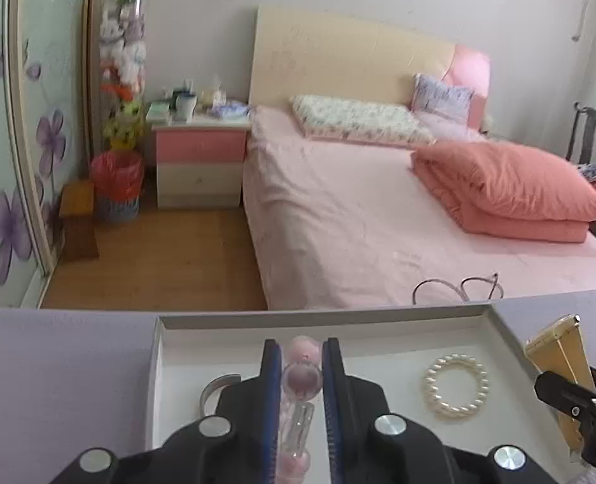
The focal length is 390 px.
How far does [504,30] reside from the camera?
2.055m

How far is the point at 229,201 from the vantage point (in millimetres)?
1964

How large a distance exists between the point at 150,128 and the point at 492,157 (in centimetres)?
155.1

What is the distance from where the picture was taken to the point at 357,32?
188.9cm

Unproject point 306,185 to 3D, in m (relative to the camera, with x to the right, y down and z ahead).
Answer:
(0.028, -0.195, 1.334)

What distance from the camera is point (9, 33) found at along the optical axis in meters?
0.850

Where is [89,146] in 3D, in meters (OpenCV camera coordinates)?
(-1.151, -0.534, 1.895)

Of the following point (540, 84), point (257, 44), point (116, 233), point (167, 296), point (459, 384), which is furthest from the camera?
point (540, 84)

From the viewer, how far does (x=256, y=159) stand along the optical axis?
5.306ft

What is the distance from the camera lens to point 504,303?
1.417 feet

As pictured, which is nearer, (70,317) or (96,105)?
(70,317)

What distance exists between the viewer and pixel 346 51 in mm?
1935

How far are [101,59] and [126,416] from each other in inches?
72.97

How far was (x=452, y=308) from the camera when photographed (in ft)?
1.193

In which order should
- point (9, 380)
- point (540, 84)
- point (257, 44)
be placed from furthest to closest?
1. point (540, 84)
2. point (257, 44)
3. point (9, 380)

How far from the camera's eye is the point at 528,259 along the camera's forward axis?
114.8 cm

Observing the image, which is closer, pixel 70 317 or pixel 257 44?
pixel 70 317

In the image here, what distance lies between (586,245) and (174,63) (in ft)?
7.024

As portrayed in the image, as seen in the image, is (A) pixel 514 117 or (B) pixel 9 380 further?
(A) pixel 514 117

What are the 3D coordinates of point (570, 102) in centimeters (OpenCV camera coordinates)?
(220.6, -115.5, 245.6)

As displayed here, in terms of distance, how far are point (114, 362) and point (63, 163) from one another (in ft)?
5.325

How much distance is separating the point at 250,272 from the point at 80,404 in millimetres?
1346

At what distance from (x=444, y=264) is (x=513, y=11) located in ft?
6.997
